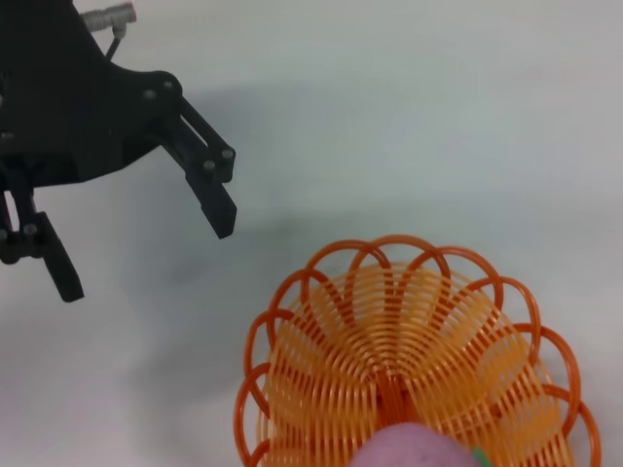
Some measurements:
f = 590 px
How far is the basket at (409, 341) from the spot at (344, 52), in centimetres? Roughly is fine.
27 centimetres or so.

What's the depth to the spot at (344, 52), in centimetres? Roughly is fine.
46 centimetres, roughly.

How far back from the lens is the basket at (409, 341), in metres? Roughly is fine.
The depth is 0.27 metres.

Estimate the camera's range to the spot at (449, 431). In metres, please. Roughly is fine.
I'd estimate 0.25 metres.

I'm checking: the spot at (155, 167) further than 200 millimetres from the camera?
yes

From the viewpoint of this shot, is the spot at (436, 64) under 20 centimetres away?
no

